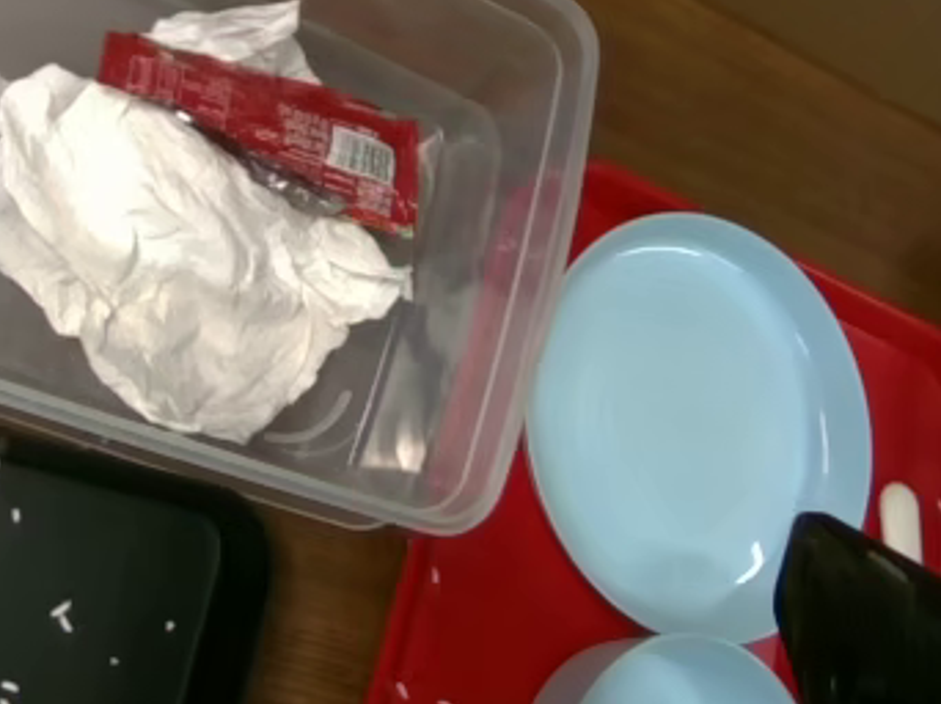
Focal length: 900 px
Question: Should you shift left or right to be lined up with the red tray at 496,614?
Answer: Right

Question: Tell me the sideways distance I'd have to cover to line up with the black tray at 136,543. A rough figure will do.
Answer: 77mm to the left

Question: Robot, how far forward along the gripper's axis is the black tray at 136,543 from your fingertips? A rough figure will do.
Answer: 165mm

Question: What is the depth gap between the gripper fingertips and the red tray at 496,614, along the approach direction only? A rough figure will do.
Answer: 183mm

Question: To line the tool tip up with the red tray at 496,614, do you move up or down in the image?
Answer: Down

